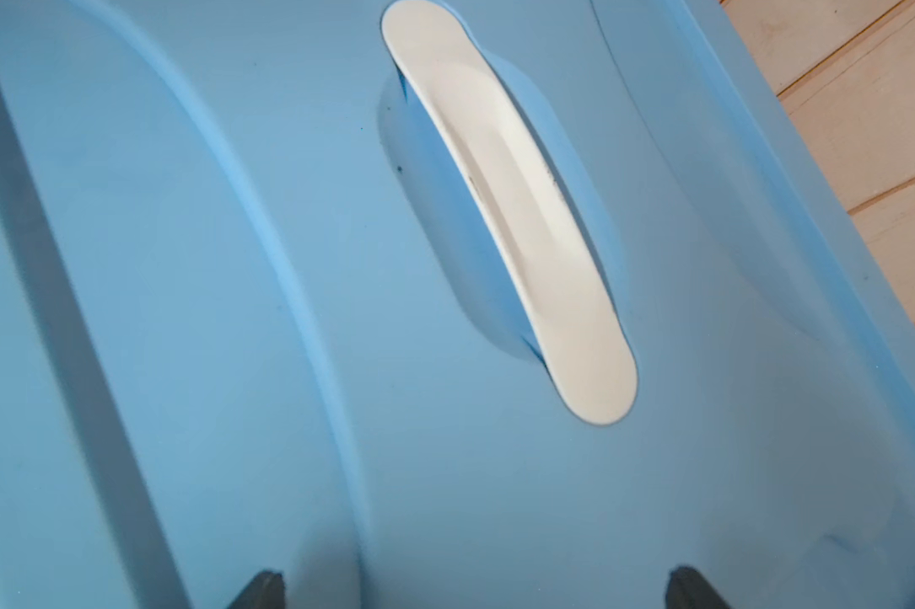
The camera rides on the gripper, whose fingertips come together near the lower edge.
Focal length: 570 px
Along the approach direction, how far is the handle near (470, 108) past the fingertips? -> Roughly 9.0 centimetres.
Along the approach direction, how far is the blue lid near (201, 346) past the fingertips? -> Roughly 2.6 centimetres.
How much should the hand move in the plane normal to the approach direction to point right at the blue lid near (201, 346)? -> Go 4.8 centimetres to the left and 3.0 centimetres up.
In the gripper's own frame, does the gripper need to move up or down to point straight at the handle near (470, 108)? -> In the gripper's frame, the vertical direction toward the handle near (470, 108) is up.
